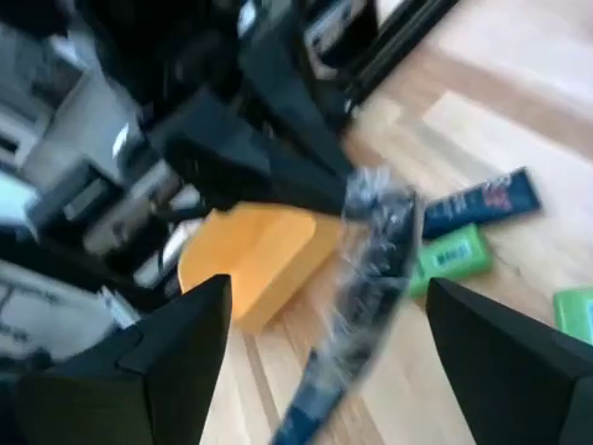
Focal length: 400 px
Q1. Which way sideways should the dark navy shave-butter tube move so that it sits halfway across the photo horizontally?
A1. left

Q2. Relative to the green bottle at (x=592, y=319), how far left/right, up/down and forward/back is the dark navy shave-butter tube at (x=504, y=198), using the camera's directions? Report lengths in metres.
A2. left 0.006m, up 0.079m, forward 0.091m

